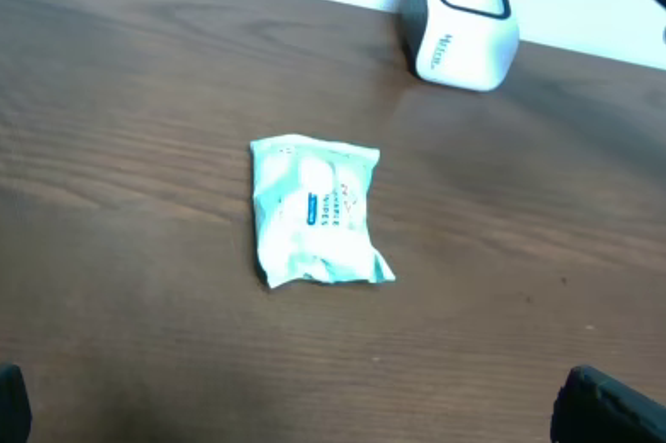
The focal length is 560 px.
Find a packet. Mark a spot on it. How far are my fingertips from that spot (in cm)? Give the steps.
Where the fingertips would meet: at (282, 398), depth ~ 9.5 cm
Packet: at (312, 174), depth ~ 31.7 cm
Forward = object depth - fingertip depth = 31.7 - 9.5 = 22.2 cm
Right of the fingertips ~ 1.5 cm
Down from the fingertips ~ -4.9 cm
Distance = sqrt(forward**2 + right**2 + down**2) = sqrt(22.2**2 + 1.5**2 + (-4.9)**2) = 22.8 cm
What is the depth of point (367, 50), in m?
0.52
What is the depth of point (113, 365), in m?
0.24
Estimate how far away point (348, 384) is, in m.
0.26
